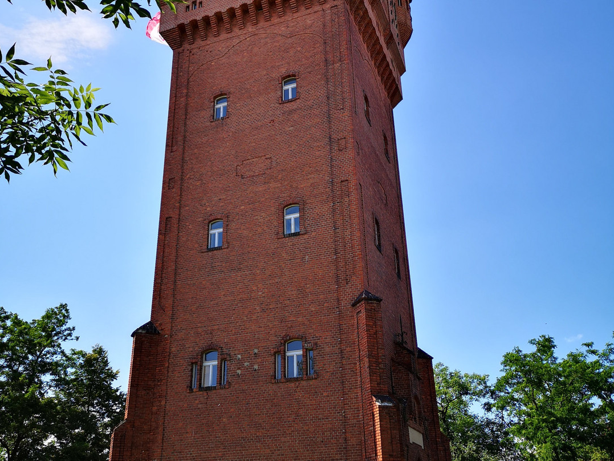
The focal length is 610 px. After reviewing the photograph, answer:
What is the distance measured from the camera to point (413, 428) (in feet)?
60.1

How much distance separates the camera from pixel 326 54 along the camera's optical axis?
21469mm

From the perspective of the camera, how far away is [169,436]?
17.5 meters

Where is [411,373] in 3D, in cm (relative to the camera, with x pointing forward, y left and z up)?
(1933, -332, -455)

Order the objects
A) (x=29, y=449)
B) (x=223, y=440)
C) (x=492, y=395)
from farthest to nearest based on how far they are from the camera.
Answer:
1. (x=492, y=395)
2. (x=29, y=449)
3. (x=223, y=440)

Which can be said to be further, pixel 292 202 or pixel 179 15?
pixel 179 15

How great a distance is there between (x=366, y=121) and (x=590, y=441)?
1753cm

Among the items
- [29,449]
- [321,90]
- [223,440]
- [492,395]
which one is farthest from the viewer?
[492,395]

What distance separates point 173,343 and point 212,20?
1269cm

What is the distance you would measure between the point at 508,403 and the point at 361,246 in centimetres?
1799

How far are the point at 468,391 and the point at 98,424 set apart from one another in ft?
75.2

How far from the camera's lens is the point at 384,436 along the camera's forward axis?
583 inches

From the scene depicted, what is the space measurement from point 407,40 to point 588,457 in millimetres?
23214

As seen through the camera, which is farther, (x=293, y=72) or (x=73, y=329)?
(x=73, y=329)

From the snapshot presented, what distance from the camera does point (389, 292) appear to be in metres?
20.2

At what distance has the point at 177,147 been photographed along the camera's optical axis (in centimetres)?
2239

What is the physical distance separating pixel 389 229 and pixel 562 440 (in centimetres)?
1372

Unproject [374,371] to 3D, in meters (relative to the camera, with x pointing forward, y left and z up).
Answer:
(15.86, -1.76, -3.67)

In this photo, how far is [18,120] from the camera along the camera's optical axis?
7815 mm

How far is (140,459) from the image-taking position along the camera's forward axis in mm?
17435

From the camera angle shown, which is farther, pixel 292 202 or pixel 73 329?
pixel 73 329

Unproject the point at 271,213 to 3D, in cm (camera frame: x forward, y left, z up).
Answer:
(1948, 115, 56)

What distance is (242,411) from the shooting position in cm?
1705
